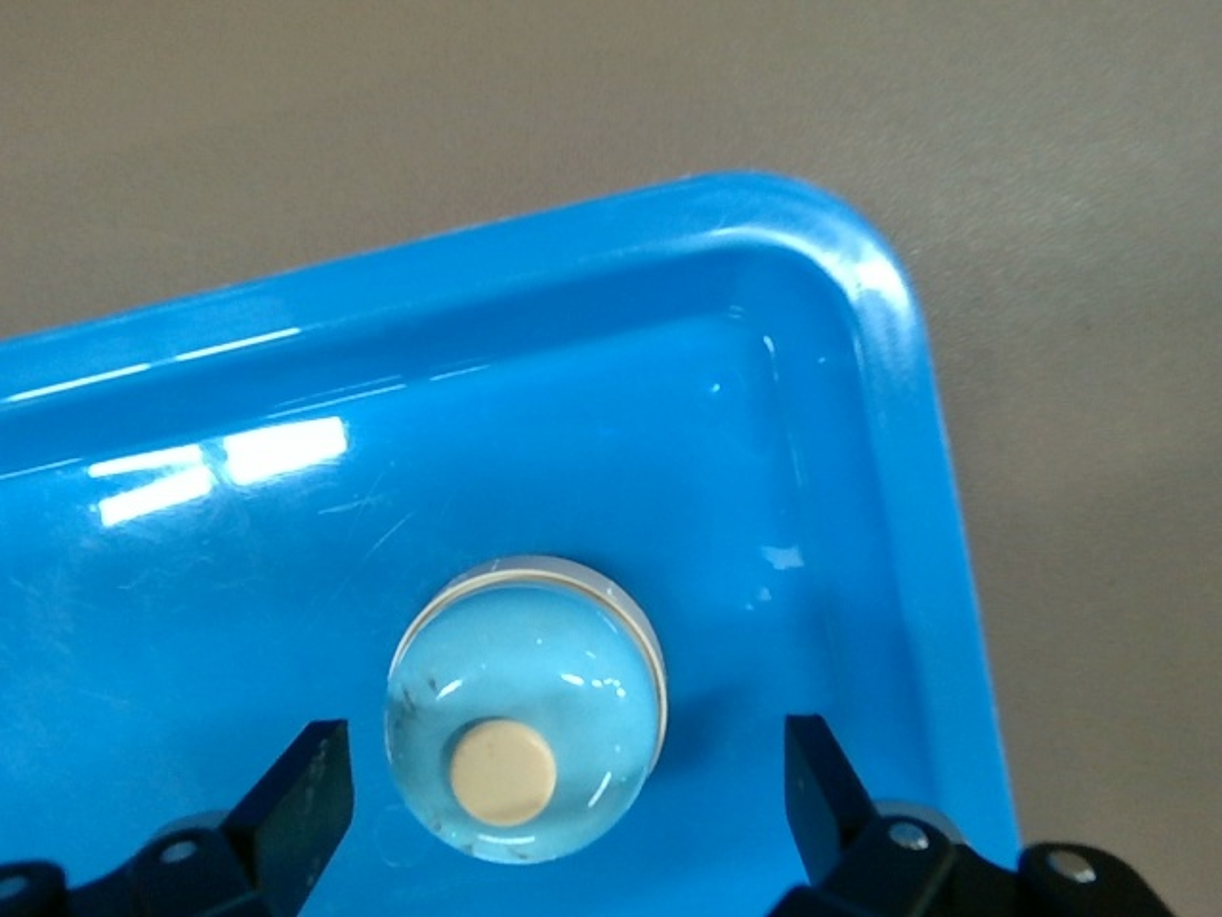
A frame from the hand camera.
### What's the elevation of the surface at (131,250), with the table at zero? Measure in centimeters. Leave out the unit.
0.0

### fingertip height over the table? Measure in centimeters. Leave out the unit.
1.7

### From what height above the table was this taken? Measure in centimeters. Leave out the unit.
17.5

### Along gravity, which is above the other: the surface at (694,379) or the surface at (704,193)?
surface at (704,193)

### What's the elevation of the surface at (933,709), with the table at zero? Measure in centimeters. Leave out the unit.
3.2

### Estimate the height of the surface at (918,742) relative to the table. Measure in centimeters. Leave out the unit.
2.7

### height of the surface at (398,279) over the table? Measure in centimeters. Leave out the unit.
3.4

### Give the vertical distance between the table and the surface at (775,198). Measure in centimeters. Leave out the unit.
3.5

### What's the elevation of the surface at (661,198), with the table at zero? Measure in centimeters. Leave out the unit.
3.5

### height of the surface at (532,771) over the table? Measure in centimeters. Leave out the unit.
3.7

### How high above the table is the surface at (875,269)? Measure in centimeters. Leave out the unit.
3.4

